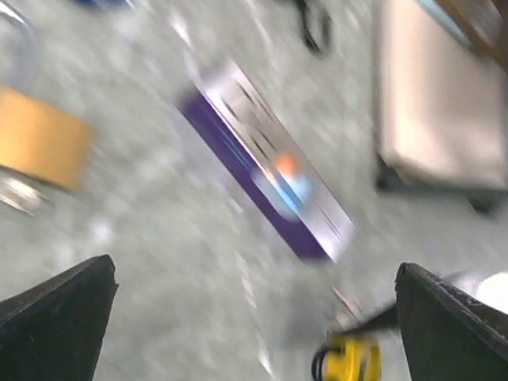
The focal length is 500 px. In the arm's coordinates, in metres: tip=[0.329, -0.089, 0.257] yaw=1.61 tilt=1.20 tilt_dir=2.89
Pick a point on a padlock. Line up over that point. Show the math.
Padlock: pixel (24, 136)
Spot straight below the gripper: (57, 298)
Error right in the picture ≈ -0.037 m
Error up in the picture ≈ 0.104 m
Picture right, in the arm's axes = (cos(yaw), sin(yaw)) = (cos(1.61), sin(1.61)) = (-0.039, 0.999)
Picture up, in the arm's axes = (-sin(yaw), cos(yaw)) = (-0.999, -0.039)
Move = error right · picture right + error up · picture up = -0.037 · (-0.039, 0.999) + 0.104 · (-0.999, -0.039) = (-0.102, -0.041) m
Target = tip + move = (0.329, -0.089) + (-0.102, -0.041) = (0.227, -0.130) m
Distance to move = √((-0.102)² + (-0.041)²) = 0.110 m
Already lined up (within 0.02 m)? 0.110 ≥ 0.02, so no
